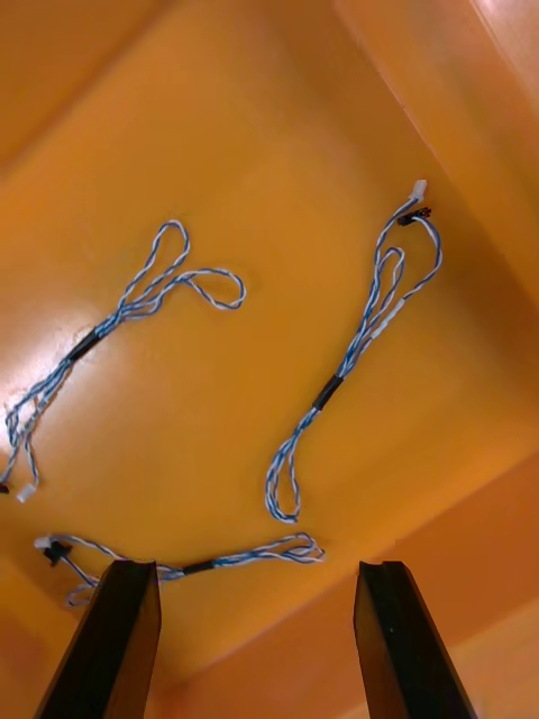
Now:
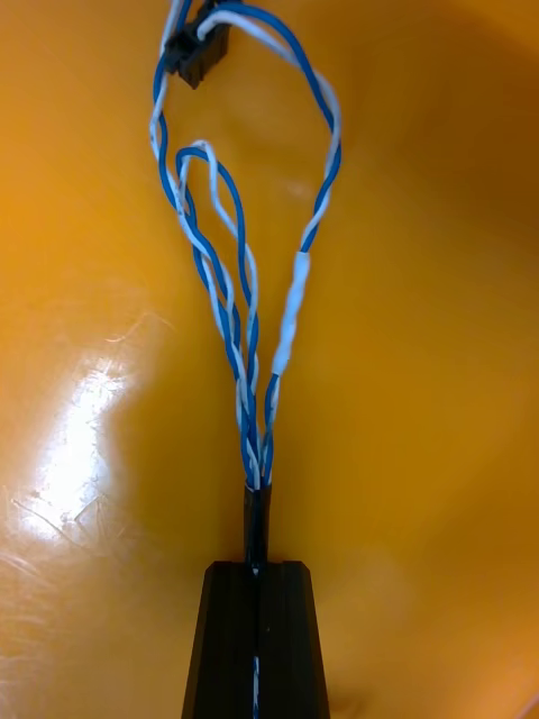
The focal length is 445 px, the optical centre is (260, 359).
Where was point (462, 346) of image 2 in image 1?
[443, 358]
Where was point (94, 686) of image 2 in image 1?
[222, 449]
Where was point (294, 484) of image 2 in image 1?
[357, 387]
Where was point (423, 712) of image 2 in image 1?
[359, 521]
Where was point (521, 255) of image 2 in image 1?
[477, 333]
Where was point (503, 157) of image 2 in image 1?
[483, 297]
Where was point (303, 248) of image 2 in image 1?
[404, 298]
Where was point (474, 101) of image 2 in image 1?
[481, 274]
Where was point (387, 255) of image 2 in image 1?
[431, 313]
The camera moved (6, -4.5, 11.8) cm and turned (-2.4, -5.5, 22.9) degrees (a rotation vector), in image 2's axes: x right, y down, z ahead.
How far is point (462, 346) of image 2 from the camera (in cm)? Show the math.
Match in image 1: (443, 358)
Lens distortion: small
With the camera's turn undone = (443, 358) rotated by (2.4, 5.5, -22.9) degrees = (475, 256)
Parallax in y = 256 − 346 = -90 px
Pixels from centre = 256 − 359 = -103 px
Depth = (focal length × move down − pixels from centre × move ahead) ÷ parallax = (445 × (-4.5) − (-103) × 11.8) ÷ (-90) = (-2002.5 − (-1215.4)) ÷ (-90) = -787.1 ÷ (-90) = 8.7 cm
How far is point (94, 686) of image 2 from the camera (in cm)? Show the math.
Match in image 1: (222, 449)
Lens distortion: too large to triangulate
Estimated depth ≈ 10.8 cm
